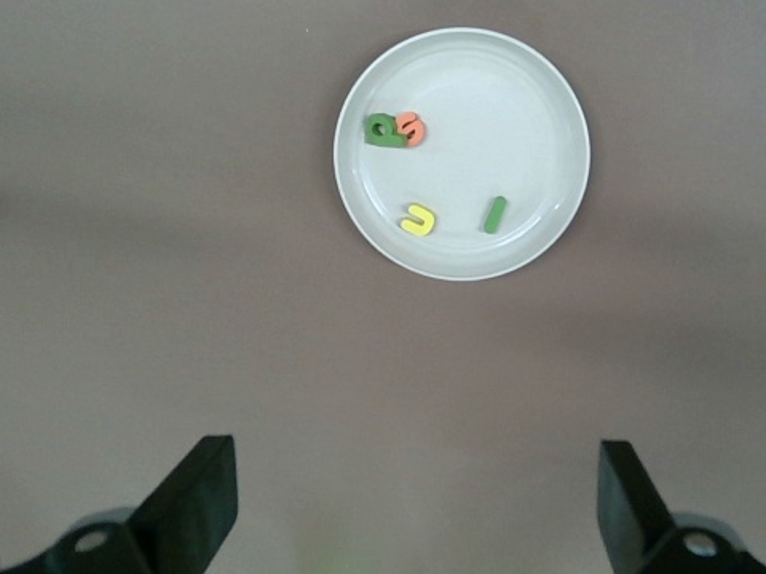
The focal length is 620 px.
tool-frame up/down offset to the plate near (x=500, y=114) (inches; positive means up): 4.4
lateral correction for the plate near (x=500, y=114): right
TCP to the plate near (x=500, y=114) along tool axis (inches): 13.3
